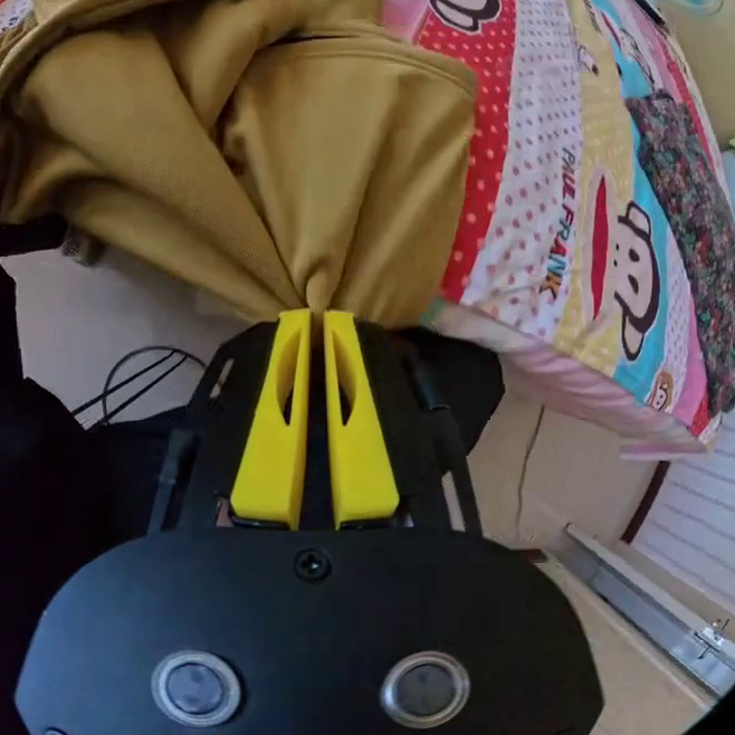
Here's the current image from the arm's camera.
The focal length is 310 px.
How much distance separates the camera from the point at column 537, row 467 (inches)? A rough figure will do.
50
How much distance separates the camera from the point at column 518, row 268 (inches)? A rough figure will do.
10
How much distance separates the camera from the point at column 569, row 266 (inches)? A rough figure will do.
11
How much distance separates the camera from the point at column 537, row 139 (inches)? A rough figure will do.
10
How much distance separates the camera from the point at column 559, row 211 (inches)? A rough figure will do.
11
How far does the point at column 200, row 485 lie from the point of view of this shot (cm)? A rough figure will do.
6
